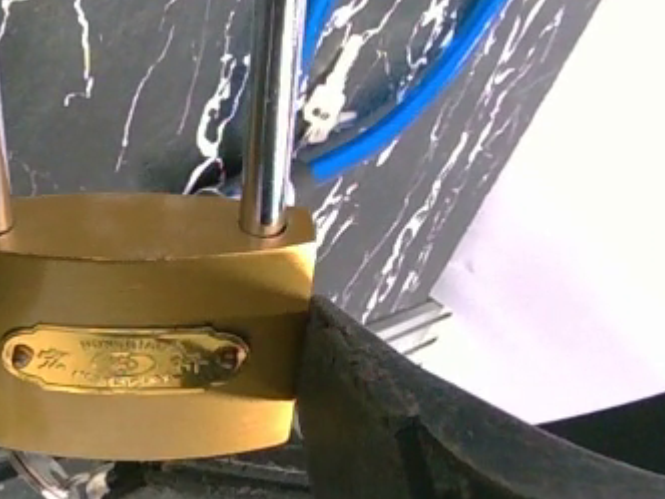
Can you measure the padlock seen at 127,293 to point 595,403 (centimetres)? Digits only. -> 65.1
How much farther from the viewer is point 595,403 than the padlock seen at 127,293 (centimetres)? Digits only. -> 60.2
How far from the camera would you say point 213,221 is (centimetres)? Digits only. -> 13.1
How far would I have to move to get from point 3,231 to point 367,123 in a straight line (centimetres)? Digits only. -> 32.5
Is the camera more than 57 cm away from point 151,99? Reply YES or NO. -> NO.
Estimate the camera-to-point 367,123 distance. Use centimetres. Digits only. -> 43.4
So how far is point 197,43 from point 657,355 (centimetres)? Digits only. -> 51.5
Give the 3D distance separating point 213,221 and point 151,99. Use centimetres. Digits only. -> 16.4
